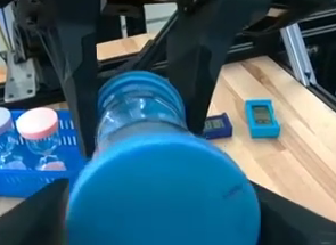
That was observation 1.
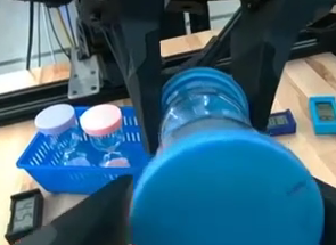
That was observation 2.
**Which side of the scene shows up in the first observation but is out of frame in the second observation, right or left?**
right

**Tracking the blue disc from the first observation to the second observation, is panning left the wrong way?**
yes

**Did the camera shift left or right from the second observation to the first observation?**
right

